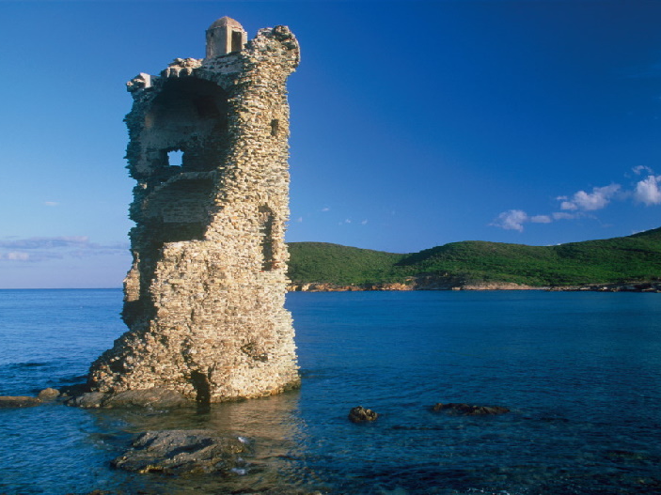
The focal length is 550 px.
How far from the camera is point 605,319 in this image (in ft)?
156

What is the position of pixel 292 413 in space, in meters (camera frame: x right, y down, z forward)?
(-1.01, 4.47, 14.77)

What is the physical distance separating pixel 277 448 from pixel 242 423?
1988 millimetres

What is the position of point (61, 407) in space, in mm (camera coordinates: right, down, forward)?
(-7403, 4403, 15339)

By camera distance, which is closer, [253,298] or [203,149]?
[253,298]

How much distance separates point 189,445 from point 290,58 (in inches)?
482

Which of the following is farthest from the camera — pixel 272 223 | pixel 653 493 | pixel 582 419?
pixel 272 223

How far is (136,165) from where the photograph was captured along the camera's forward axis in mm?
19463

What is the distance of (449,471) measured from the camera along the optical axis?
10.6 m

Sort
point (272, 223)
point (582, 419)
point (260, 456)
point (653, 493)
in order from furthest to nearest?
point (272, 223) → point (582, 419) → point (260, 456) → point (653, 493)

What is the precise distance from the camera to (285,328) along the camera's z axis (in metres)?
17.2

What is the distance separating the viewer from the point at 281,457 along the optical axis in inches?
443

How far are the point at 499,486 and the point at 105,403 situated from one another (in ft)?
33.6

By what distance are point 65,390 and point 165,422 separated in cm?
558

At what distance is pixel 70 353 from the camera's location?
29062 millimetres

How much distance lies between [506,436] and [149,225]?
13343 mm

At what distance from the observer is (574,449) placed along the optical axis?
1178cm

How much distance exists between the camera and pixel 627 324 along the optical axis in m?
42.6

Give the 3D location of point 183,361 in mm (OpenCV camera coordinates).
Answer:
(-4000, 3104, 15096)

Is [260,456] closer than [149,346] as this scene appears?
Yes

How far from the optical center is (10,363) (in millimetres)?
25306

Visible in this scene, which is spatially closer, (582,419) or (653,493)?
(653,493)

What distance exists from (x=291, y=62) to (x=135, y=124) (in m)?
6.02
